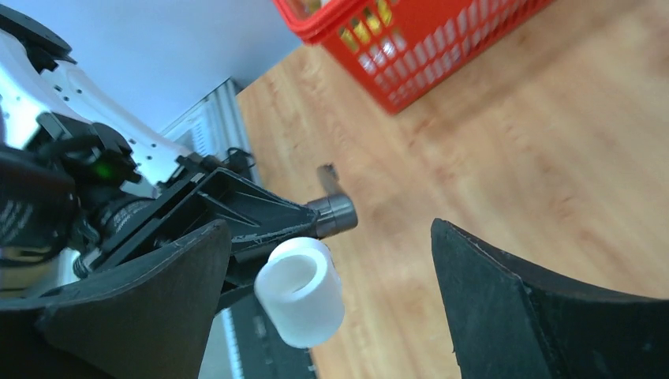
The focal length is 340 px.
[INFO] distance camera to the spot at pixel (x=455, y=230): 4.9 inches.
[INFO] measured depth of the spot at pixel (x=42, y=209): 8.2 inches.
[INFO] far object the spot at pixel (x=325, y=125) vs the spot at pixel (x=263, y=227): The spot at pixel (x=325, y=125).
[INFO] which nearer the spot at pixel (x=491, y=228) or the spot at pixel (x=418, y=152): The spot at pixel (x=491, y=228).
[INFO] range to the spot at pixel (x=393, y=101): 19.2 inches.
[INFO] Euclidean distance the spot at pixel (x=393, y=101) to the spot at pixel (x=325, y=125): 5.5 inches.
